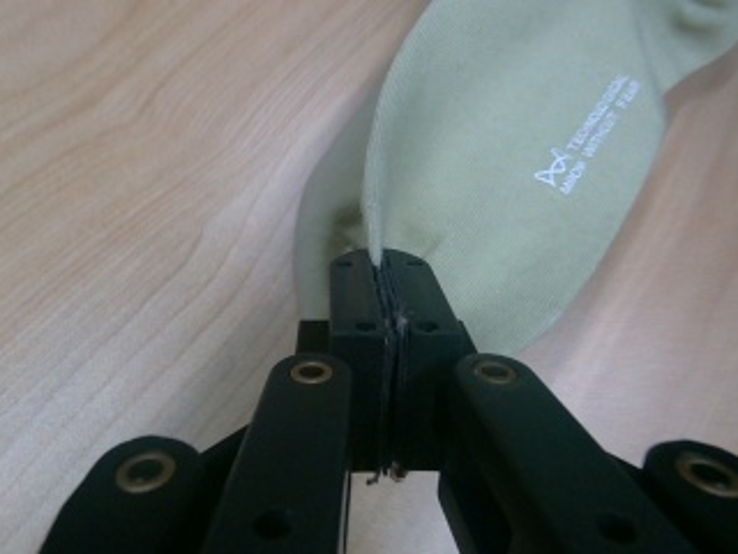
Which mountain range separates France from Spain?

The Pyrenees

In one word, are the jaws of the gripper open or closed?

Closed

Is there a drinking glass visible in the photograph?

No, there is no drinking glass visible in the photograph.

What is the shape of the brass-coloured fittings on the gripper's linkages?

The brass-coloured fittings are ring-shaped.

depth check: the fabric at column 517, row 148 vs the point at column 416, row 358, which is farther

The fabric at column 517, row 148

